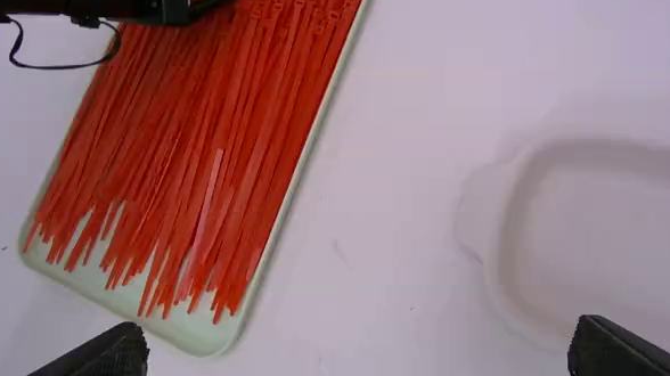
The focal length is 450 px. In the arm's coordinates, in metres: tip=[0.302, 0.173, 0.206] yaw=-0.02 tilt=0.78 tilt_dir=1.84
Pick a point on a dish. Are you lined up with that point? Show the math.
Dish: at (606, 233)
Where the gripper would land if lowered straight down: (455, 321)
Error right in the image ≈ 0.106 m
Error up in the image ≈ 0.056 m
Image right, in the arm's axes = (cos(yaw), sin(yaw)) = (cos(-0.02), sin(-0.02)) = (1.000, -0.020)
Image up, in the arm's axes = (-sin(yaw), cos(yaw)) = (0.020, 1.000)
Move = error right × image right + error up × image up = 0.106 × (1.000, -0.020) + 0.056 × (0.020, 1.000) = (0.107, 0.054) m
New position = tip + move = (0.302, 0.173) + (0.107, 0.054) = (0.409, 0.227) m
Length of the move = √(0.107² + 0.054²) = 0.120 m
Lined up (within 0.02 m)? 0.120 ≥ 0.02, so no
